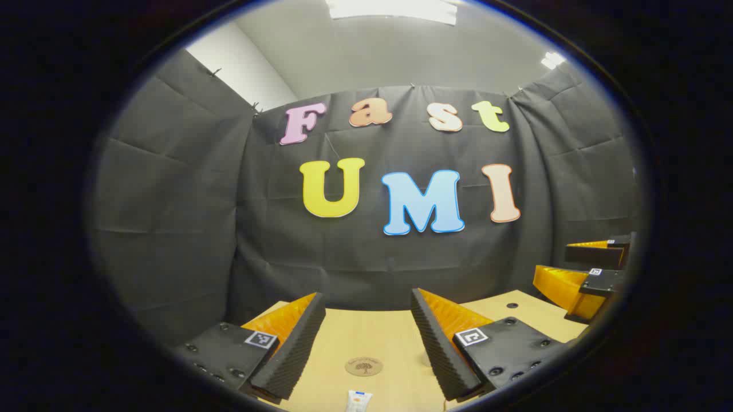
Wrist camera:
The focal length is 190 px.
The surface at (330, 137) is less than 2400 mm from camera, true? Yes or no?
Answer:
Yes
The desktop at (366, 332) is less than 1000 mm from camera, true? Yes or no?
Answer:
Yes
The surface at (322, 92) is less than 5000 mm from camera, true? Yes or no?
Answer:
Yes
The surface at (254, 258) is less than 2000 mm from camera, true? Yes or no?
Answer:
Yes
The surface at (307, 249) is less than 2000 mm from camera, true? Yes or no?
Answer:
Yes
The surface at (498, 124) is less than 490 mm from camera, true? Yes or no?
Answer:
No
